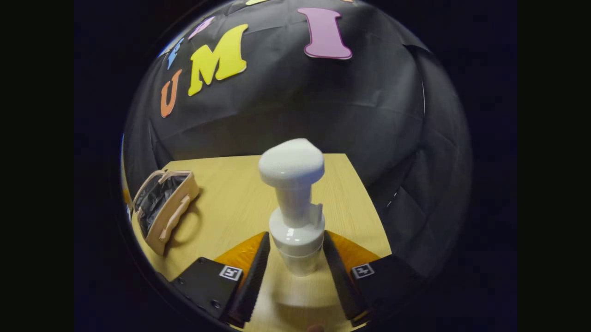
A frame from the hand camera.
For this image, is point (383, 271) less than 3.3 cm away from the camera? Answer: no
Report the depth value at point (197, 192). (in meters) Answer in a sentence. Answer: The z-distance from the camera to point (197, 192) is 0.401 m.
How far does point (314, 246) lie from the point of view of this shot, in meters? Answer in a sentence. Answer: In camera coordinates, point (314, 246) has a depth of 0.113 m.
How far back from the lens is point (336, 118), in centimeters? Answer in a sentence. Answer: The depth of point (336, 118) is 52.3 cm.
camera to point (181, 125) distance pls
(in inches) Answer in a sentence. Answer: Point (181, 125) is at a depth of 22.8 in.
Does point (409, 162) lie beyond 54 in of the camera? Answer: no
